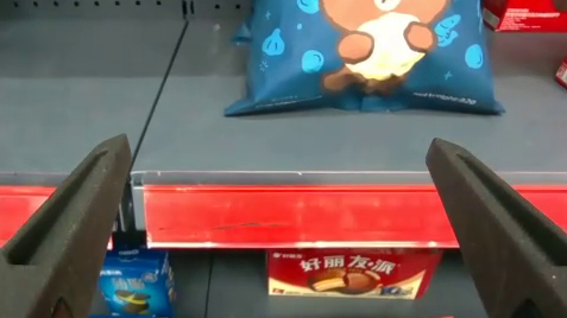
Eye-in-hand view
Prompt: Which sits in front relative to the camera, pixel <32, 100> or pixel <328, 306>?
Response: It looks like pixel <32, 100> is nearer.

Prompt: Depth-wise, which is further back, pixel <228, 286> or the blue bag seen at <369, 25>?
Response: It's pixel <228, 286>.

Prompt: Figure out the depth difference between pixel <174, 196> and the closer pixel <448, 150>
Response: by 12.0 cm

